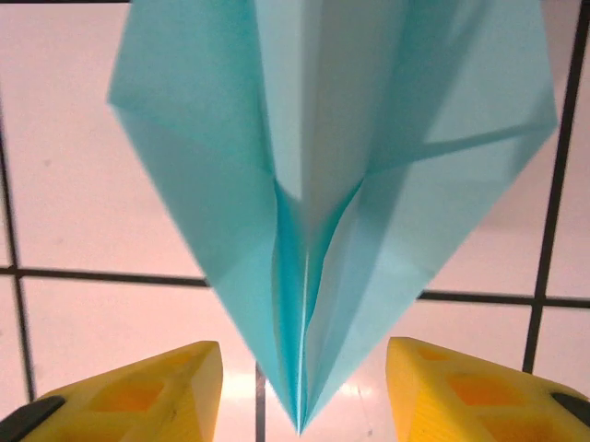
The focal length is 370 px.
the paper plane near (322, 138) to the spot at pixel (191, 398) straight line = 0.077 m
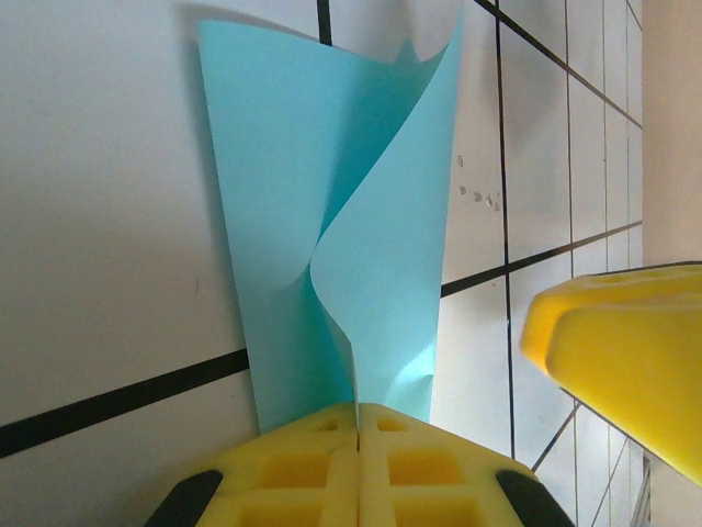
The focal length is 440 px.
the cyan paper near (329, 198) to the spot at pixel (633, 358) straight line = 0.067 m
